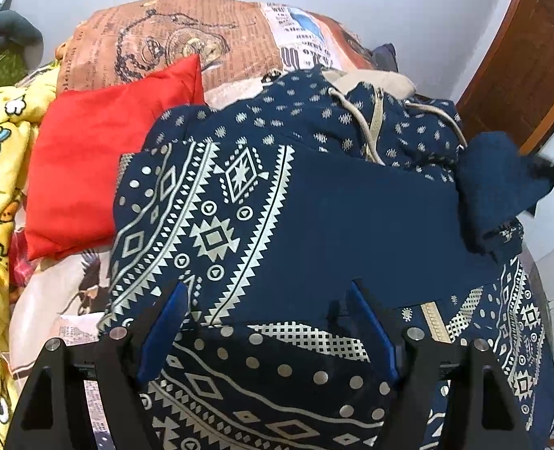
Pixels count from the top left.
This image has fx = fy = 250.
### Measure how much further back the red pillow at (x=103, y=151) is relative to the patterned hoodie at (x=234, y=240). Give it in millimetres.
around 44 millimeters

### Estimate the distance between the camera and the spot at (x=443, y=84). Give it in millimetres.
around 1487 millimeters

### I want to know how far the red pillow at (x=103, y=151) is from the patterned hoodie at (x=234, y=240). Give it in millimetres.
around 188 millimeters

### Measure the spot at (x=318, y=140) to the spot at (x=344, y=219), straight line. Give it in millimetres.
around 79 millimeters

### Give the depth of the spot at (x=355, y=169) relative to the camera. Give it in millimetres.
around 214 millimeters

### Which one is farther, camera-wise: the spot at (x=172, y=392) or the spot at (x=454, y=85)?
the spot at (x=454, y=85)

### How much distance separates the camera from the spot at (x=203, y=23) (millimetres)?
around 383 millimeters

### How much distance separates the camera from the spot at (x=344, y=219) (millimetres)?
around 188 millimeters

